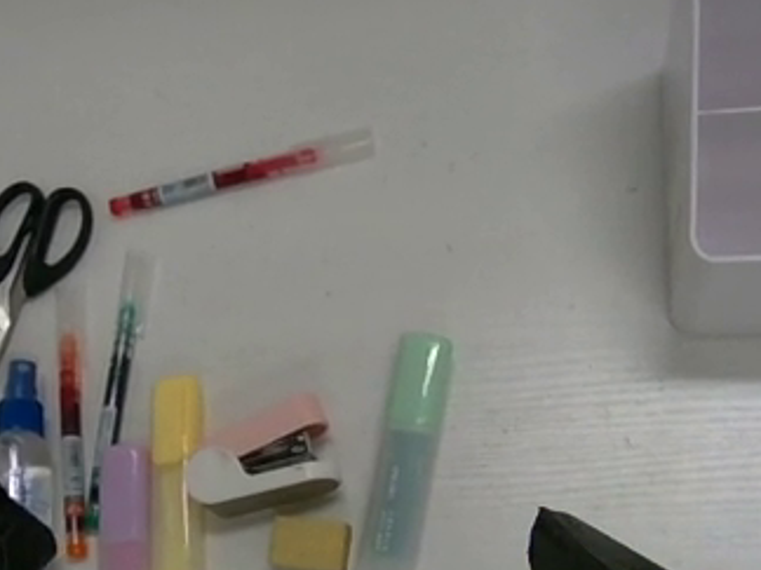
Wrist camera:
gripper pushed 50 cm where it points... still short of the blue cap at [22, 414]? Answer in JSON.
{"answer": false}
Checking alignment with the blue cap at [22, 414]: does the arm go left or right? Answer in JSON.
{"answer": "left"}
